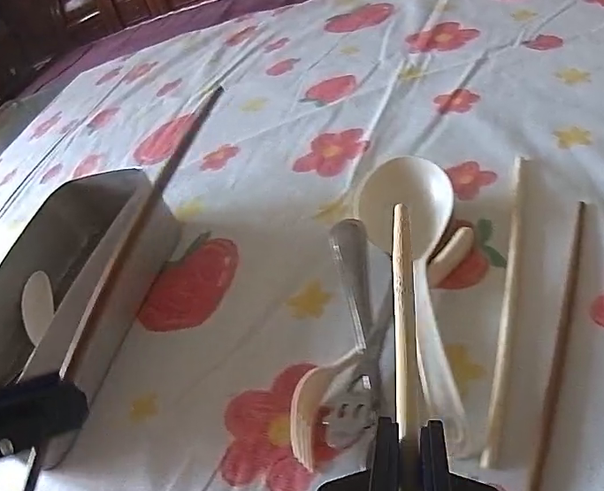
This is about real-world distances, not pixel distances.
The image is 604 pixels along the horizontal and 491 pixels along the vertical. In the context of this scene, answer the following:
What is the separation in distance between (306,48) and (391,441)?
52.0 centimetres

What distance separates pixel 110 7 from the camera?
1641mm

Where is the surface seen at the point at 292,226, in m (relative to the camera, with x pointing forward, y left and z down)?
(0.347, 0.006, -0.012)

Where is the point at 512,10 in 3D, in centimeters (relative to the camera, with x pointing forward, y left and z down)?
(47.2, -19.4, -23.7)

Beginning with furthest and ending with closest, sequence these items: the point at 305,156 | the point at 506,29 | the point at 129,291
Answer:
the point at 506,29
the point at 305,156
the point at 129,291

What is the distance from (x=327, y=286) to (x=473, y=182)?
107 mm

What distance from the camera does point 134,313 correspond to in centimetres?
35.0

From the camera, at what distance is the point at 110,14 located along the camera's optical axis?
1.655m

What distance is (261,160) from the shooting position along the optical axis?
1.383ft

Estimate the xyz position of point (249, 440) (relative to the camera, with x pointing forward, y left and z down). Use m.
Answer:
(0.248, 0.027, 0.091)

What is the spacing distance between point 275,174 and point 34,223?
7.84 inches

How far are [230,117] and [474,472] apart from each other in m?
0.395

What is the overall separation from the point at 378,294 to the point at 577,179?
0.439ft

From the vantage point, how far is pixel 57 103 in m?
0.853

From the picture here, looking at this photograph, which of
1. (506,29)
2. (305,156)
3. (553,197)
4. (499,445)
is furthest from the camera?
(506,29)

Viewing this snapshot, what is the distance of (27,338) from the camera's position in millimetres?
388

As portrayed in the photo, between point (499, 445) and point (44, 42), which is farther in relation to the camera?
point (44, 42)

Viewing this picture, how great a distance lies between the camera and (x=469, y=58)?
1.389 ft

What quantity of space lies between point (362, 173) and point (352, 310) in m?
0.127

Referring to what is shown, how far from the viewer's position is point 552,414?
197 mm

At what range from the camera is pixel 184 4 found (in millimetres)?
1515

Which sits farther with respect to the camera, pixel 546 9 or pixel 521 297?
pixel 546 9

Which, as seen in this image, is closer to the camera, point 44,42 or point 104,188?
point 104,188
